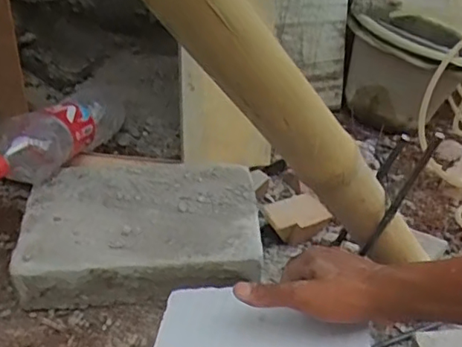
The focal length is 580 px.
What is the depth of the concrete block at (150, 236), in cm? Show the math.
Edges: (10, 256), (262, 245)
Real span: about 34.3 cm
Apparent span = sqrt((262 - 10)^2 + (256 - 245)^2) = 252 px
Distance = focal length * real span / apparent span = 580 * 34.3 / 252 = 78.9 cm
